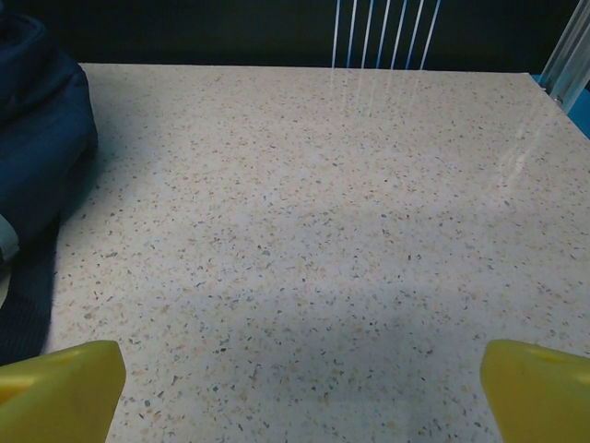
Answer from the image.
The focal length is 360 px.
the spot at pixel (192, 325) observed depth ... 20.4 centimeters
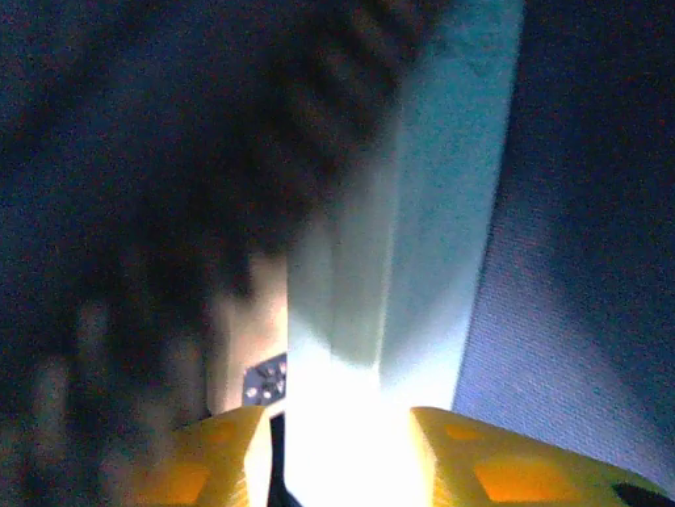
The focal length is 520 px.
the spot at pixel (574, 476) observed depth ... 6.6 centimeters
